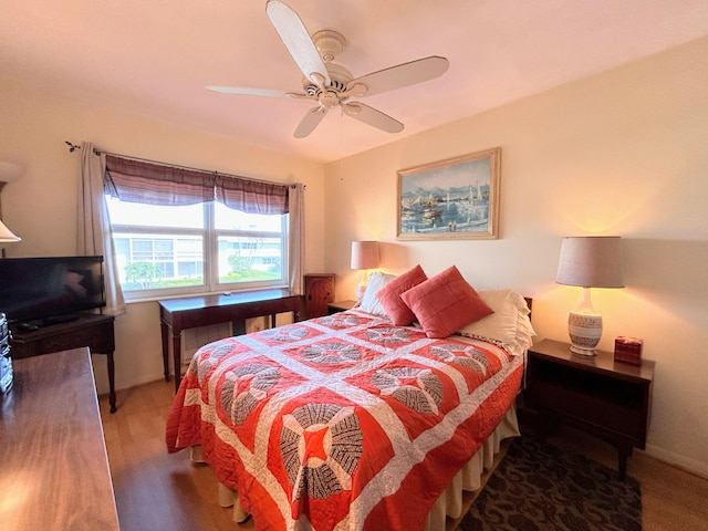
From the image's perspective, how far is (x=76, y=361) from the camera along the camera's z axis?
1.38 m

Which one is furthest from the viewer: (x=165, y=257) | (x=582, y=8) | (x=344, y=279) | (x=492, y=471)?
(x=344, y=279)

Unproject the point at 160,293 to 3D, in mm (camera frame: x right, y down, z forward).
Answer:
(-1896, 277, 2904)

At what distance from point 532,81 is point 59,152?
11.8ft

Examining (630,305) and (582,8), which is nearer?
(582,8)

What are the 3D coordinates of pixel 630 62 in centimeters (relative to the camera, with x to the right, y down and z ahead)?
(175, -129, 188)

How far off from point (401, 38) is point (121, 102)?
228cm

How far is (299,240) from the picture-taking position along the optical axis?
146 inches

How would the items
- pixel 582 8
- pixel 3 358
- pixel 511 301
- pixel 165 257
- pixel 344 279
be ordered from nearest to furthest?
1. pixel 3 358
2. pixel 582 8
3. pixel 511 301
4. pixel 165 257
5. pixel 344 279

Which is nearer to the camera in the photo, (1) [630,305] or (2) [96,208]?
(1) [630,305]

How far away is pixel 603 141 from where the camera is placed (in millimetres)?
2002

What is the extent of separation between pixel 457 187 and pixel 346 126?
120 cm

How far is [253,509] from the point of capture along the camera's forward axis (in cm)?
123

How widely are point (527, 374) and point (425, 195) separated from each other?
5.84 ft

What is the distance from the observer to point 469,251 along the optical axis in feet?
8.87

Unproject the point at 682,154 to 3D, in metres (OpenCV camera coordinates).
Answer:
(1.94, -0.66, 1.75)

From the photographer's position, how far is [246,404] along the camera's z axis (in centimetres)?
129

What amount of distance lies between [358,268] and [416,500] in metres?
2.31

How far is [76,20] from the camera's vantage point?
5.01 feet

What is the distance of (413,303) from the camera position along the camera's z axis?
224 cm

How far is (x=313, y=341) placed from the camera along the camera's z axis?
193cm

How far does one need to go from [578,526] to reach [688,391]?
1120mm

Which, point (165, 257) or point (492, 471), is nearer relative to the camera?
point (492, 471)
